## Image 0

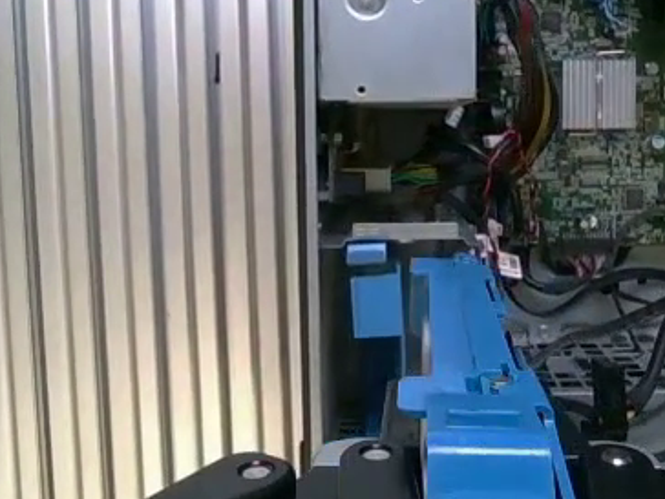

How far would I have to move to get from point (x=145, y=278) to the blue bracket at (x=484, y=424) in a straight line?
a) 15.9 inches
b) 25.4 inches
a)
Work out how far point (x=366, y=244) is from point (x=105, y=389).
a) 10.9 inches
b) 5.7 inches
a)
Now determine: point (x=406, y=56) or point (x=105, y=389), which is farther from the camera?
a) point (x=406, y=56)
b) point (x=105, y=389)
b)
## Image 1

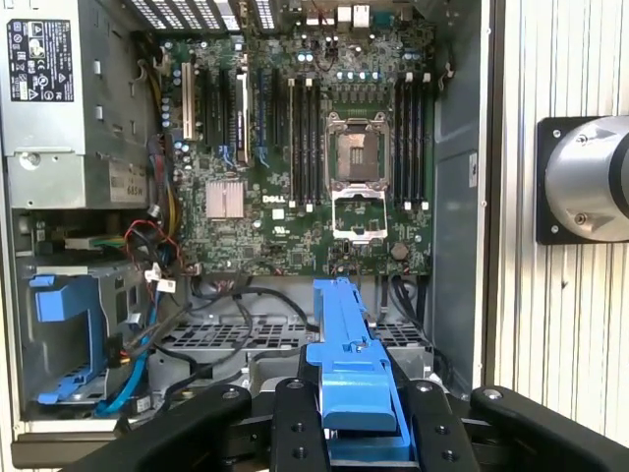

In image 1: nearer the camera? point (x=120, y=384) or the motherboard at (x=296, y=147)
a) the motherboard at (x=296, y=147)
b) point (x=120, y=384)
b)
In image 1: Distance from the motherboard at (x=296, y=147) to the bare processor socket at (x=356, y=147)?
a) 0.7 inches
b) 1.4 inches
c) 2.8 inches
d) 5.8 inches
c)
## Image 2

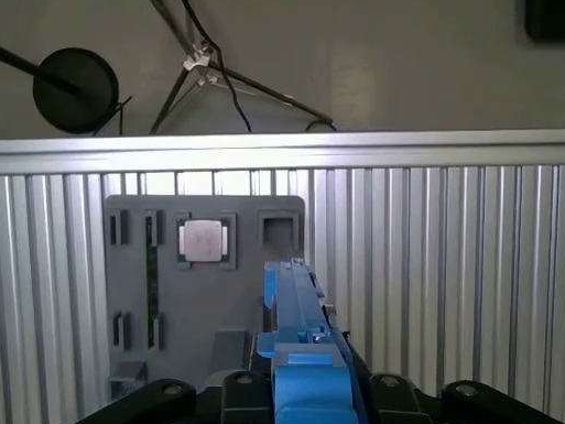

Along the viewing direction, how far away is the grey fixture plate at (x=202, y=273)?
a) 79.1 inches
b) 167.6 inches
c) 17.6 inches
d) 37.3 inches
c)
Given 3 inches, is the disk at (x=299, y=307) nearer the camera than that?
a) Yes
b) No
b)
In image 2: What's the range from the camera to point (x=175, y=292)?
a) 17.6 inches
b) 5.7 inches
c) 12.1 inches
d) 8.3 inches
a)
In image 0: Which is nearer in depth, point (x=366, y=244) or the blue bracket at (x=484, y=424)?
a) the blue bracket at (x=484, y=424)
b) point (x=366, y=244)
a)
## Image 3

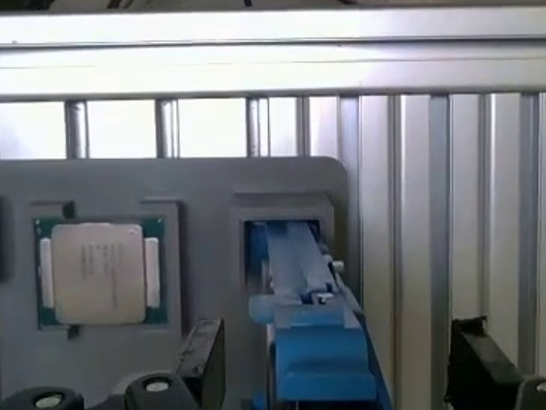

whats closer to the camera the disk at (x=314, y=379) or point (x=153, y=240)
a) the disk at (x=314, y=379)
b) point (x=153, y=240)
a)
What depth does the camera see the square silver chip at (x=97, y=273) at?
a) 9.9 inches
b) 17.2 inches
a)
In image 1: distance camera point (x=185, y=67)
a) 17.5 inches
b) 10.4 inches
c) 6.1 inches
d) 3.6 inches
a)
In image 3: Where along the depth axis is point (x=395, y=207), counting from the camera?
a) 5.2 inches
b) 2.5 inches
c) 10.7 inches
c)
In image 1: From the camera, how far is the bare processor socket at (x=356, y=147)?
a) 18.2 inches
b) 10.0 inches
a)
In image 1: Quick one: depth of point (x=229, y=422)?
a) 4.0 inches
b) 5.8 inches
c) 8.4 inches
a)
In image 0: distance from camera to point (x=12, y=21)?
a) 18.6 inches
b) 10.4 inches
a)
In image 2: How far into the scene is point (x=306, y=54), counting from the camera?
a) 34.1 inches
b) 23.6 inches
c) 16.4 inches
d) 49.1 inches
d)
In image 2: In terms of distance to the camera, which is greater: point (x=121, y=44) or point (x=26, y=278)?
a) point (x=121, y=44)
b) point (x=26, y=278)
a)
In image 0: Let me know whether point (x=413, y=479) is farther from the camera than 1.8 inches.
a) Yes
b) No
a)
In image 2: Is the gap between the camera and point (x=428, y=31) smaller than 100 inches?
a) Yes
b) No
a)
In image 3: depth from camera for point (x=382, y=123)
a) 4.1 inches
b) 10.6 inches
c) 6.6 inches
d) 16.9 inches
b)
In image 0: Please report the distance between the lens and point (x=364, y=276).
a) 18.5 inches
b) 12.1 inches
b)
